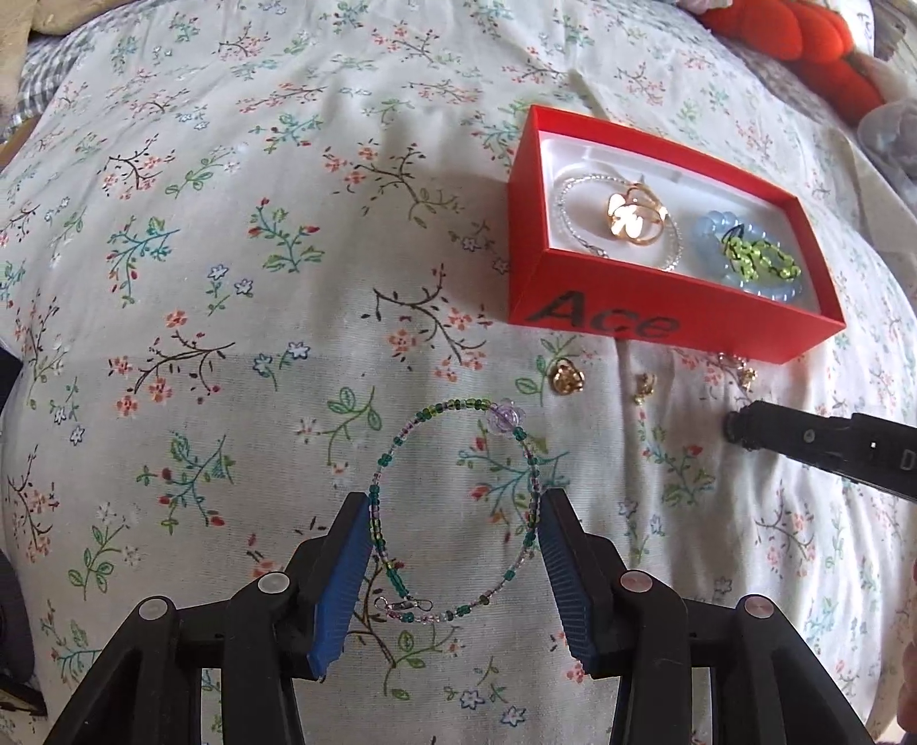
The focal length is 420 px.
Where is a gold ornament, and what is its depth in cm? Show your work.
Position in the image: (567, 380)
Endpoints: (551, 365), (577, 391)
Size in pixels = √((577 − 551)² + (391 − 365)²) = 37 px
Physical size ≈ 1.7 cm
Depth = focal length × physical size ÷ size in pixels = 420 × 1.7 ÷ 37 = 19.3 cm
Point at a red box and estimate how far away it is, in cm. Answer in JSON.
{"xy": [660, 322], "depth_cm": 17.7}
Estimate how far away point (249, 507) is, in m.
0.140
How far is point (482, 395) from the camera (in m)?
0.173
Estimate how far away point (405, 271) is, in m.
0.183
